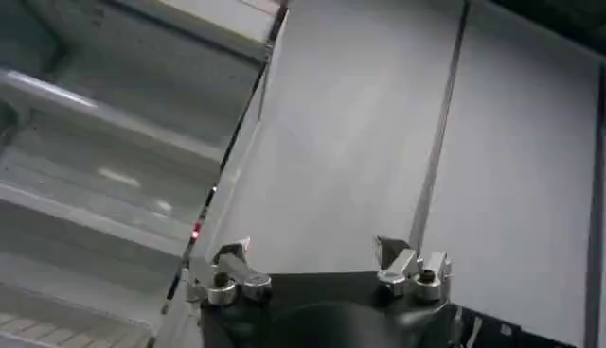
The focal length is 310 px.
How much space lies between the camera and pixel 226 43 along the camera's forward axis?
42.74 inches

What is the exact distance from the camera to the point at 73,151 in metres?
1.339

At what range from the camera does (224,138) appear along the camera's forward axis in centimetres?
152.4

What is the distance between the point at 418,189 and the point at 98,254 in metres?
1.652

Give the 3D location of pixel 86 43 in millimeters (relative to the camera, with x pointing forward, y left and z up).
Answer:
(1366, 970, 603)

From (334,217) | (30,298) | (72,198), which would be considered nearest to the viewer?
(30,298)

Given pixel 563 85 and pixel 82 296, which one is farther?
pixel 563 85

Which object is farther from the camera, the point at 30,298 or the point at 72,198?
the point at 72,198

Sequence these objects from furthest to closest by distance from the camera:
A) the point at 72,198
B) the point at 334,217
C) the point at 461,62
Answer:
the point at 461,62 → the point at 334,217 → the point at 72,198

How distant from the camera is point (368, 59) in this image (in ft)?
6.455

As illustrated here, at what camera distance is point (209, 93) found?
1473 mm

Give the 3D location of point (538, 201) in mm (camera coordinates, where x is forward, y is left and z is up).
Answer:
(2001, -1493, -142)

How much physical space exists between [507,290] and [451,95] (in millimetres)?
1244

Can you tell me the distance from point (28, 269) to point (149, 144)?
67.0cm

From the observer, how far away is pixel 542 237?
195.4 centimetres

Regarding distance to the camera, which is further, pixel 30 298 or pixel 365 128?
pixel 365 128

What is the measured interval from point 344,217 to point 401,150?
1.802 feet

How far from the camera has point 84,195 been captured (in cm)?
131.1

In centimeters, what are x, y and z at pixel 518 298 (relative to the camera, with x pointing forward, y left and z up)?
(184.5, -125.9, -70.4)

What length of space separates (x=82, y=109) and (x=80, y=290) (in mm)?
706

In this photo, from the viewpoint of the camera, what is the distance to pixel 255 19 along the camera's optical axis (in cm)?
103.9

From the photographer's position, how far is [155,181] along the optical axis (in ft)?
4.564

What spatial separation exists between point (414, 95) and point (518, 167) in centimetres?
83.7
